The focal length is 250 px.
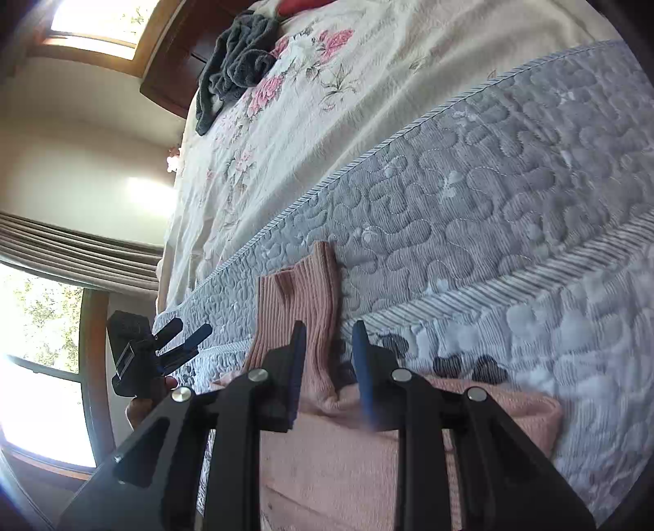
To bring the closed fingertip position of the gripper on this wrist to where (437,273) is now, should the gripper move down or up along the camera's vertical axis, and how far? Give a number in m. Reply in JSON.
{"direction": "up", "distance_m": 0.032}

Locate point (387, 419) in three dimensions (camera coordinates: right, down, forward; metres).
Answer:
(0.020, 0.051, 0.071)

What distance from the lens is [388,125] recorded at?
211mm

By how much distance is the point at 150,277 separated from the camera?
128.9cm

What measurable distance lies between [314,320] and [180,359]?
0.840 ft

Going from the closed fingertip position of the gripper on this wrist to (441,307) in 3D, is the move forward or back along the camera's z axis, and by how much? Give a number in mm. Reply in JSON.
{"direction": "forward", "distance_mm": 22}

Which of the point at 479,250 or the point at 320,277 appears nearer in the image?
the point at 479,250

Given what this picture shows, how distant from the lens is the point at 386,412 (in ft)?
0.241

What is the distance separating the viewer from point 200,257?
1.908 feet

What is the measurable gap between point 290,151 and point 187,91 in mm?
1456

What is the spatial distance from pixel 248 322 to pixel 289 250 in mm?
146

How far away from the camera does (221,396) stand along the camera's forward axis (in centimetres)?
7.5

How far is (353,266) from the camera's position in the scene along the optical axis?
226 millimetres

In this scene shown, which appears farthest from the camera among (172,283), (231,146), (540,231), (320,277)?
(172,283)

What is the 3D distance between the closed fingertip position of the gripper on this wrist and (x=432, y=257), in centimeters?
9.1

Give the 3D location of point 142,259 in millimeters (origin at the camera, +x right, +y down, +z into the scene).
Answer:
(-1162, -54, 1263)

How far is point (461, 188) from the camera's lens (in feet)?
0.491

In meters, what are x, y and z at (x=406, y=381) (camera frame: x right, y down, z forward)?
(0.028, 0.041, 0.080)

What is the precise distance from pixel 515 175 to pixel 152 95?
194.2 centimetres

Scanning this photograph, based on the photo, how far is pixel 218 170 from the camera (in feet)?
2.013

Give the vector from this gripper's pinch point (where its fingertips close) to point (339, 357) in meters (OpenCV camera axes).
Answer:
(0.009, 0.045, 0.087)

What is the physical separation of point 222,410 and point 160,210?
1.943m

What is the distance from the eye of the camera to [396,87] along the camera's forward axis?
8.18 inches

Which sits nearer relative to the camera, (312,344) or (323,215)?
(312,344)

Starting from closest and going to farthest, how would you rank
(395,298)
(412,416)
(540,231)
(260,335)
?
(412,416), (540,231), (395,298), (260,335)

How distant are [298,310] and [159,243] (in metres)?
1.606

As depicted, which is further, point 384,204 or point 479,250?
point 384,204
